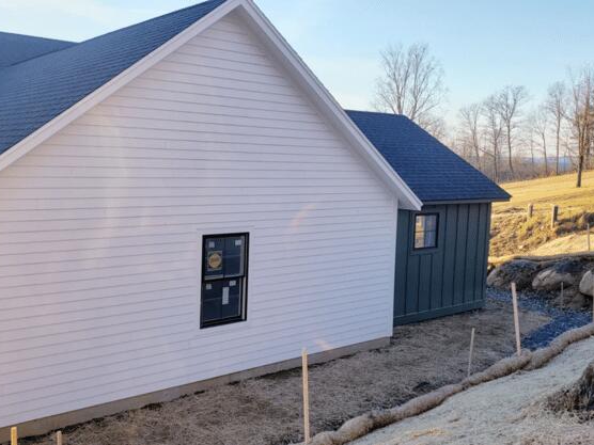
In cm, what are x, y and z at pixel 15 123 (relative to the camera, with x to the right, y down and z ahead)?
(-382, -135, 796)

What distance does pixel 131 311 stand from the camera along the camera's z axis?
26.8ft

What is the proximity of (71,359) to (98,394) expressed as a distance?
655 mm

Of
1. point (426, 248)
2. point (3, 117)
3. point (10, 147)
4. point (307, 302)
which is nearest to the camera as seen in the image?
point (10, 147)

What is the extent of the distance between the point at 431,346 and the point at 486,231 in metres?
4.65

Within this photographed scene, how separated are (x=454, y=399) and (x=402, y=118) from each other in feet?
36.5

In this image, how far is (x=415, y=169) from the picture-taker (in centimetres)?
1409

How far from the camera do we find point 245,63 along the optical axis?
30.0 feet

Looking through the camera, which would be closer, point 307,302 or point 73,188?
point 73,188

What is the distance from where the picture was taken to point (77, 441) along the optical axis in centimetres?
728

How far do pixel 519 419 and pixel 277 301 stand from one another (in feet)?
16.8

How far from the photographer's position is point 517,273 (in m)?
18.3

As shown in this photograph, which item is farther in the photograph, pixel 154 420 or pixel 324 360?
pixel 324 360

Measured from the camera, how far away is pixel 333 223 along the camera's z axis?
10.7 metres

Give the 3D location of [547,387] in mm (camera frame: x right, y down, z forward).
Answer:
(2772, 1832, 6470)

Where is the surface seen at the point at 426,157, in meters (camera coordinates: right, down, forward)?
(3.35, -1.68, 15.11)

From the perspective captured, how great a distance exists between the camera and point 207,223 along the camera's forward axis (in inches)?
350

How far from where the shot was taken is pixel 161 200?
8335mm

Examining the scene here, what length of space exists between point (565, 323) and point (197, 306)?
368 inches

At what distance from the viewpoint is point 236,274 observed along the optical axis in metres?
9.39

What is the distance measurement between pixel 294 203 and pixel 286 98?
1.77 metres

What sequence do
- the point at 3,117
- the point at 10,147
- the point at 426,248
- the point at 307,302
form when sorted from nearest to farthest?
the point at 10,147, the point at 3,117, the point at 307,302, the point at 426,248

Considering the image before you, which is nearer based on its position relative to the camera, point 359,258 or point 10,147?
point 10,147
